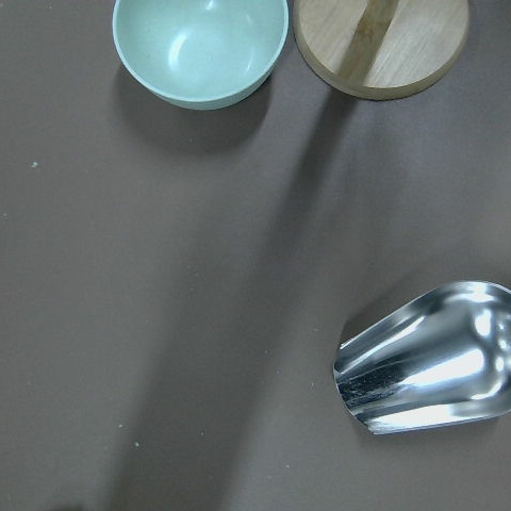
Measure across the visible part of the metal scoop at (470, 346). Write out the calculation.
Real span ≈ 10.1 cm
Edge pixels: (461, 281), (482, 420)
Apparent span = sqrt((482 - 461)^2 + (420 - 281)^2) = 141 px
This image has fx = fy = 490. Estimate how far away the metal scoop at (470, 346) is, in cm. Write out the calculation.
Distance = focal length * real span / apparent span = 490 * 10.1 / 141 = 35.1 cm
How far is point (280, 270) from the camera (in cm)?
40.1
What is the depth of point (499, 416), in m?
0.378
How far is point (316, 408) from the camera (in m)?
0.383
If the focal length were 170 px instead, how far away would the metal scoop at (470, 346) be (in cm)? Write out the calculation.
Distance = focal length * real span / apparent span = 170 * 10.1 / 141 = 12.2 cm
